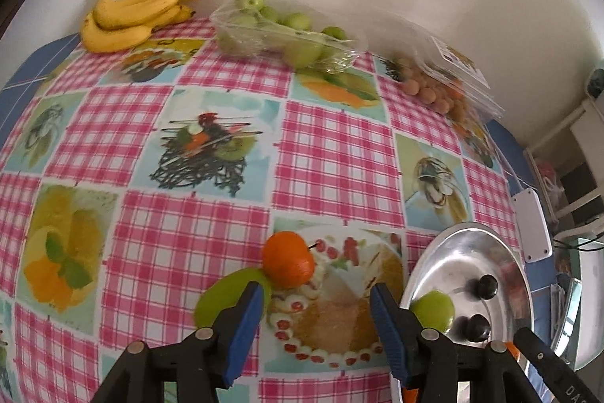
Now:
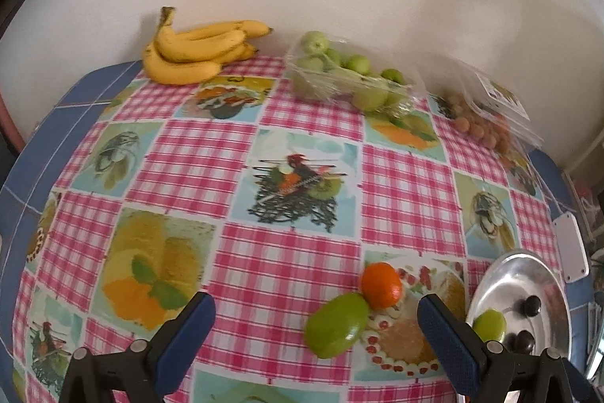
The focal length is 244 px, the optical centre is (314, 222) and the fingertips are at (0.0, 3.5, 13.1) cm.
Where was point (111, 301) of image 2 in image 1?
[30, 283]
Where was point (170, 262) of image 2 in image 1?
[76, 237]
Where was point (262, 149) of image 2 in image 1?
[174, 110]
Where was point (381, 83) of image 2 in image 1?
[316, 37]
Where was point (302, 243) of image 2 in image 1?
[202, 210]
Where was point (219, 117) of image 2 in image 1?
[139, 81]
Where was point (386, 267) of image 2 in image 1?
[290, 236]
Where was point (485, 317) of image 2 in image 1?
[427, 299]
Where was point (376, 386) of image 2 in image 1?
[292, 379]
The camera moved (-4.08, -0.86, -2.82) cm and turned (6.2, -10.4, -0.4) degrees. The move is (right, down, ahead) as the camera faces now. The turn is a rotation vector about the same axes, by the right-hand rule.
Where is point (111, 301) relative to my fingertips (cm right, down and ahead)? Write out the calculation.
In image 1: (30, 283)
Lens distortion: too large to triangulate
Depth by eye: about 15.4 cm
Right of the camera: about -18.2 cm
Down from the camera: about 7.1 cm
Offset = (right, down, depth) - fingertips = (-18.2, 7.1, 15.4) - (0.0, 3.5, 13.1) = (-18.2, 3.6, 2.3) cm
Between the fingers? no
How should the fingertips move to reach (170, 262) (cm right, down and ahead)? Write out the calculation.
In image 1: (76, 237)
Lens distortion: too large to triangulate
Depth by eye: about 18.2 cm
Right of the camera: about -12.4 cm
Down from the camera: about 3.5 cm
Offset = (right, down, depth) - fingertips = (-12.4, 3.5, 18.2) - (0.0, 3.5, 13.1) = (-12.4, 0.0, 5.1) cm
Between the fingers? no
